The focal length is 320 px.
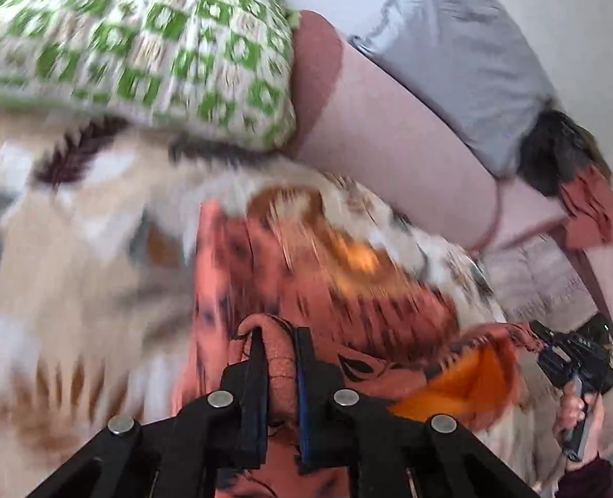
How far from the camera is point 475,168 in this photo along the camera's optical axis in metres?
0.790

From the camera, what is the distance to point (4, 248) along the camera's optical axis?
6.90 inches

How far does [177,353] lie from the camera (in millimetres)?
239

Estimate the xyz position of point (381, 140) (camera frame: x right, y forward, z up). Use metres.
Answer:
(0.154, 0.608, 0.218)

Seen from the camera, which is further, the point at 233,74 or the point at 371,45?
the point at 371,45

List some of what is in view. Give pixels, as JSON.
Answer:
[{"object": "orange floral garment", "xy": [330, 292]}]

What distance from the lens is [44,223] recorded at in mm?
211

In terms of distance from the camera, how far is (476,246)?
92.0 cm

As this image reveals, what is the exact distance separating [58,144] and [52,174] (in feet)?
0.150

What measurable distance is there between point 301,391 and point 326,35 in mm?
647

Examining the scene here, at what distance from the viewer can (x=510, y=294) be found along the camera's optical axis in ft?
2.689

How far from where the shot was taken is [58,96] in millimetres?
246

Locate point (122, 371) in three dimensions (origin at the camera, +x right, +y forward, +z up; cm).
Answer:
(-13.7, 19.9, -9.3)

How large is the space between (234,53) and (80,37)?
183 mm

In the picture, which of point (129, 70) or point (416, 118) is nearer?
point (129, 70)

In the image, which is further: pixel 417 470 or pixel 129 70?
pixel 129 70

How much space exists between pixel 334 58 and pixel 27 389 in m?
0.642

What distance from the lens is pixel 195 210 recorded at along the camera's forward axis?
0.335 metres
